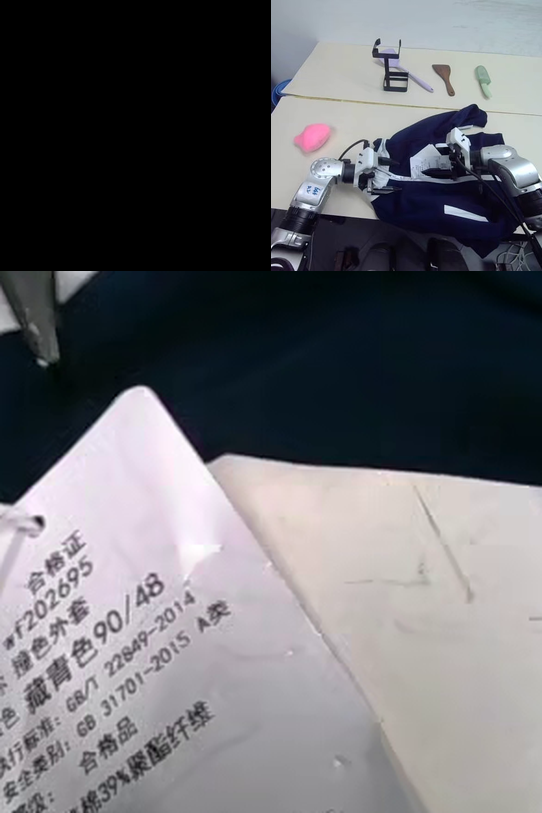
(1) What is the true 3D distance from the surface at [123, 645] to the surface at [110, 685] in mm? Format: JSON
Solution: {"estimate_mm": 6}
(2) How far is the surface at [324, 484] away from the surface at [8, 583] in mm? Format: JSON
Solution: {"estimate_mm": 52}
(3) Distance, the surface at [332, 664] to the surface at [106, 654] in mm? Format: JSON
Solution: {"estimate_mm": 33}
(4) What's the distance to the surface at [332, 664] from the camera position in mm? Format: JSON
Solution: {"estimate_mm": 84}
(5) How far away from the viewer does the surface at [324, 484] sit in mm? Format: JSON
Solution: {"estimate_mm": 103}
(6) Checking: how far is the surface at [106, 654] from my camera right now in mm? Format: JSON
Solution: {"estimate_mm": 98}
(7) Which is the far one, the surface at [8, 583] or the surface at [476, 710]? Format: JSON
Solution: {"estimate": "surface at [8, 583]"}
